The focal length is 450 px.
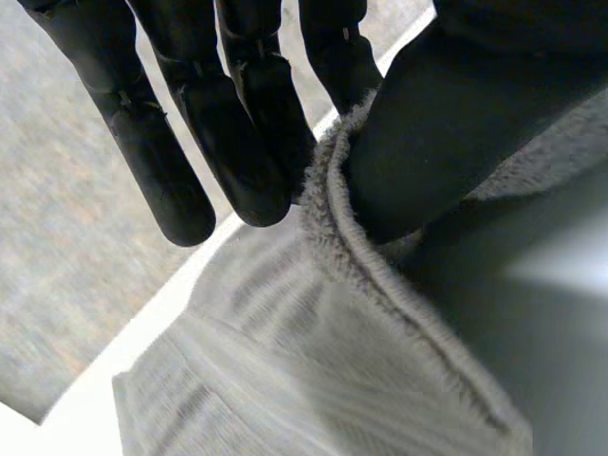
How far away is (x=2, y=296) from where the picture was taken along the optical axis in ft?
1.955

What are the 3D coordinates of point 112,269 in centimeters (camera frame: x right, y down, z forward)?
(-26.9, 5.8, 63.4)

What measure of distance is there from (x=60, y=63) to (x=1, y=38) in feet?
0.222

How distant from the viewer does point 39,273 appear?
0.607m

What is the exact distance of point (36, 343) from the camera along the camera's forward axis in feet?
2.019

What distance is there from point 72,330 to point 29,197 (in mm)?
191

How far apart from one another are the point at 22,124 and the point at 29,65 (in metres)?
0.074

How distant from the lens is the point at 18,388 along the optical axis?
61.6 centimetres

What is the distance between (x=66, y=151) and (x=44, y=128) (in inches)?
1.51

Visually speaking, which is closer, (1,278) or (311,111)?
(1,278)

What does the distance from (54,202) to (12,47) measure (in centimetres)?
19.9

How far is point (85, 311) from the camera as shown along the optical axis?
0.630m

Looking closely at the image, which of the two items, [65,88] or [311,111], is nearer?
[65,88]

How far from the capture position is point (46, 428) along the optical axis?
56.9 cm

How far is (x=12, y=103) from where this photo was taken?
1.884 ft

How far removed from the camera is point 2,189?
0.582 meters

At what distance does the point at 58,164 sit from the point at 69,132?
0.146 ft

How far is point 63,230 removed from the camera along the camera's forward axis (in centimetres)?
60.9

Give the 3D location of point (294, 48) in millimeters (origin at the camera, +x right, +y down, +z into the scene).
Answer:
(-14, -271, 679)

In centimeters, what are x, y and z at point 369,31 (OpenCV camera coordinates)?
(10.5, -31.4, 71.2)
